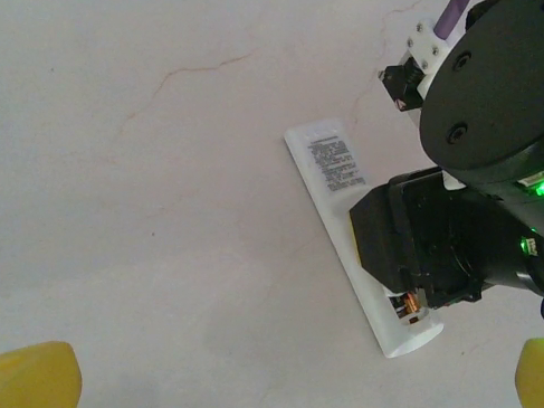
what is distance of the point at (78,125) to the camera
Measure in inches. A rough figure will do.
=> Around 12in
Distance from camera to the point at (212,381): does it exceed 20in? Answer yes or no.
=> No
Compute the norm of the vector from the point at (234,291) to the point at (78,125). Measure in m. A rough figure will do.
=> Around 0.15m
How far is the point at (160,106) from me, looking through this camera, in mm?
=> Around 325mm
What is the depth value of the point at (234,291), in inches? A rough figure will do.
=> Around 11in
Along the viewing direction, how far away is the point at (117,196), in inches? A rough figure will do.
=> Around 11in
